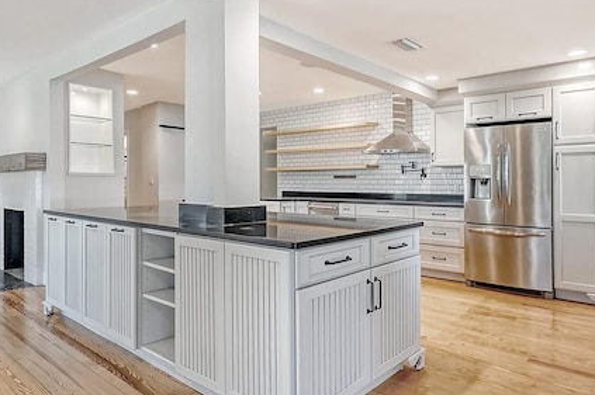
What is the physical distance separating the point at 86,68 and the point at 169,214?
1.78 meters

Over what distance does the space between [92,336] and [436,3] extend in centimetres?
350

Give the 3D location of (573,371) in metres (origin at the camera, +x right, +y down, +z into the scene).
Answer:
(1.73, 1.09, 2.55)

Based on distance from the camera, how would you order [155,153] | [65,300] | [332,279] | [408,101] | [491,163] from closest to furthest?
[332,279], [65,300], [491,163], [408,101], [155,153]

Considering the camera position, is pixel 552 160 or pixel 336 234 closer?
pixel 336 234

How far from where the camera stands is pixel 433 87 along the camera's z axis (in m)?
5.31

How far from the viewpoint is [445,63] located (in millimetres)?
4225

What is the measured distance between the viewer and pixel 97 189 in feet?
17.1

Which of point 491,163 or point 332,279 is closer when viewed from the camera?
point 332,279

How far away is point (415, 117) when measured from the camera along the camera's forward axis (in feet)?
19.2

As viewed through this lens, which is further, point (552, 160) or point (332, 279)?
point (552, 160)

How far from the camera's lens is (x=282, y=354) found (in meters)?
1.91

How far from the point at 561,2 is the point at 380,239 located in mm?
2057

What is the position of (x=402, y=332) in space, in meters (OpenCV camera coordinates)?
(0.64, 0.80, 2.52)

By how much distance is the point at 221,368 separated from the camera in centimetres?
225

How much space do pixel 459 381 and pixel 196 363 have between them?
1520 mm

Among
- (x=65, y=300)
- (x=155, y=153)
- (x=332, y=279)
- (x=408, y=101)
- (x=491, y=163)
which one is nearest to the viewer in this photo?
(x=332, y=279)

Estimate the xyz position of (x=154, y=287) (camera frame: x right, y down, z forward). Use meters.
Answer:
(-0.94, 0.59, 2.99)

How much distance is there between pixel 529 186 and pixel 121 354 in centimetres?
397

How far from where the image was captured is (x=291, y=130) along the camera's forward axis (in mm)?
7206

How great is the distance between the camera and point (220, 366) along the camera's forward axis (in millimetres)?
2253

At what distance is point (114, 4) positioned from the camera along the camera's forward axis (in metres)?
3.16

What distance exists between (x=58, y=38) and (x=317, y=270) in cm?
354
